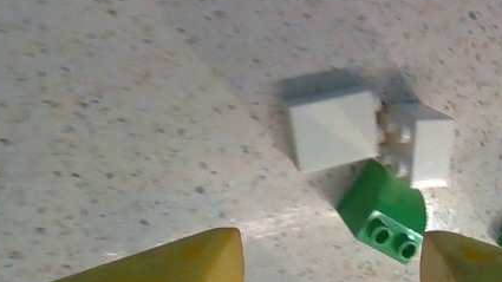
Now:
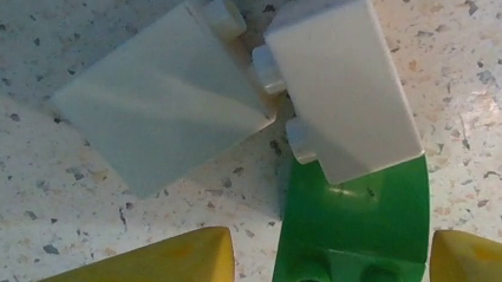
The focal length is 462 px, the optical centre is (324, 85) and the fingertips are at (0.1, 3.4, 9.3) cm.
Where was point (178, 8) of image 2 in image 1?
[366, 92]
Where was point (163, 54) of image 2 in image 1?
[350, 109]
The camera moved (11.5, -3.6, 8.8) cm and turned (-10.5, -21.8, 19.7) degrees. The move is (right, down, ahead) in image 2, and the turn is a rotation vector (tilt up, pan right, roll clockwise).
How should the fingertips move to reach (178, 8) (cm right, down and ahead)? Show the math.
Same point in image 1: (366, 92)
Lens distortion: small
With the camera's turn undone = (366, 92) rotated by (10.5, 21.8, -19.7) degrees = (543, -47)
Shift in x = 543 - 178 = 365 px
Pixels from centre = 543 - 324 = 219 px
Depth = (focal length * move right - pixels from centre * move ahead) / shift = (462 * 11.5 - 219 * 8.8) / 365 = (5313 - 1927.2) / 365 = 3385.8 / 365 = 9.3 cm
Right of the camera = (x - centre x) * depth / focal length = (178 - 324) * 9.3 / 462 = -2.9 cm
Down from the camera = (y - centre y) * depth / focal length = (8 - 85) * 9.3 / 462 = -1.6 cm
Offset = (right, down, depth) - fingertips = (-2.9, -1.6, 9.3) - (0.1, 3.4, 9.3) = (-3.0, -5.0, 0.0) cm
Between the fingers? no
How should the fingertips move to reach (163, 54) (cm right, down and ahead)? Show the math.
Same point in image 1: (350, 109)
Lens distortion: small
With the camera's turn undone = (350, 109) rotated by (10.5, 21.8, -19.7) degrees = (530, -21)
Shift in x = 530 - 163 = 367 px
Pixels from centre = 530 - 324 = 206 px
Depth = (focal length * move right - pixels from centre * move ahead) / shift = (462 * 11.5 - 206 * 8.8) / 367 = (5313 - 1812.8) / 367 = 3500.2 / 367 = 9.5 cm
Right of the camera = (x - centre x) * depth / focal length = (163 - 324) * 9.5 / 462 = -3.3 cm
Down from the camera = (y - centre y) * depth / focal length = (54 - 85) * 9.5 / 462 = -0.6 cm
Offset = (right, down, depth) - fingertips = (-3.3, -0.6, 9.5) - (0.1, 3.4, 9.3) = (-3.4, -4.0, 0.2) cm
Between the fingers? no
